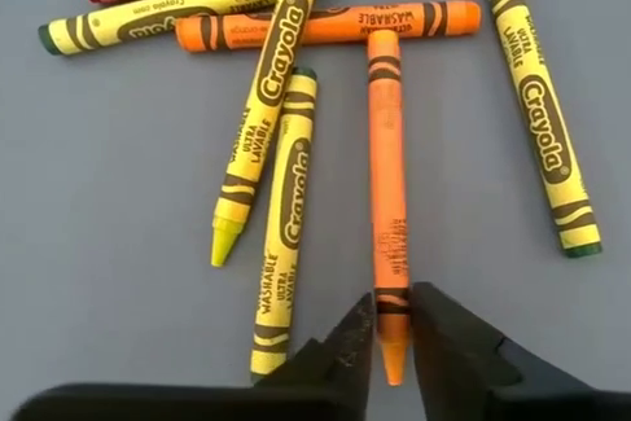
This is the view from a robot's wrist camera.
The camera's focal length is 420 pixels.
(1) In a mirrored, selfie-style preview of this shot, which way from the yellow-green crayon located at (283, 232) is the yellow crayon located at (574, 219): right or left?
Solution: Left
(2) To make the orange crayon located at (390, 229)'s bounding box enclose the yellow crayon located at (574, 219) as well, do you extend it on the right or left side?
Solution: Right
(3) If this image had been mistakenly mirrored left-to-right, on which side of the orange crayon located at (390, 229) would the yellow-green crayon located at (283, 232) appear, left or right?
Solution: Right
